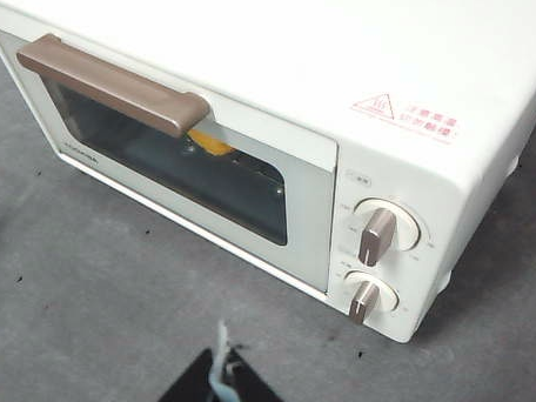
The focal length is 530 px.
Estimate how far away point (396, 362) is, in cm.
39.5
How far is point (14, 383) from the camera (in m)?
0.421
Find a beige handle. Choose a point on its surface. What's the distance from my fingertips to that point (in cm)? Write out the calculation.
Where the fingertips would meet: pixel (220, 361), depth: about 13.4 cm
Beige handle: pixel (171, 111), depth: about 28.7 cm
Ahead = object depth - fingertip depth = 28.7 - 13.4 = 15.3 cm
Right of the fingertips: about -2.7 cm
Down from the fingertips: about -10.6 cm
Total distance = sqrt(ahead^2 + right^2 + down^2) = sqrt(15.3^2 + (-2.7)^2 + (-10.6)^2) = 18.8 cm
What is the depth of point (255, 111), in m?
0.274
